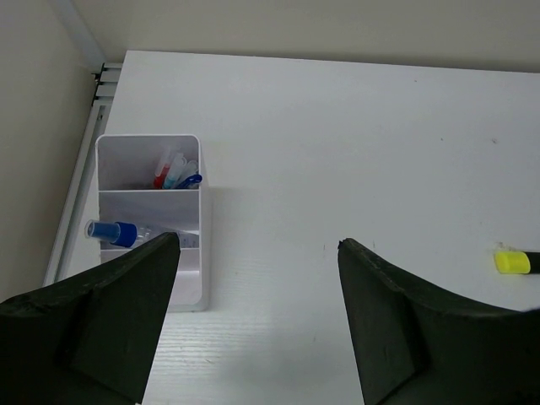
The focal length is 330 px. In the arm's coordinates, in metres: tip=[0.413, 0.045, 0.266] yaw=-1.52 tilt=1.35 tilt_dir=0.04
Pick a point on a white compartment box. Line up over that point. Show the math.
White compartment box: at (148, 140)
Going straight down, the gripper lands at: (252, 319)
Offset right in the image: about -0.104 m
Offset up in the image: about 0.142 m
Image right, in the arm's axes = (cos(yaw), sin(yaw)) = (cos(-1.52), sin(-1.52)) = (0.051, -0.999)
Image up, in the arm's axes = (-sin(yaw), cos(yaw)) = (0.999, 0.051)
Move = offset right * image right + offset up * image up = -0.104 * (0.051, -0.999) + 0.142 * (0.999, 0.051) = (0.137, 0.111) m
New position = tip + move = (0.413, 0.045) + (0.137, 0.111) = (0.550, 0.156) m
Distance to move = sqrt(0.137^2 + 0.111^2) = 0.176 m
Lined up already (within 0.02 m)? 0.176 >= 0.02, so no
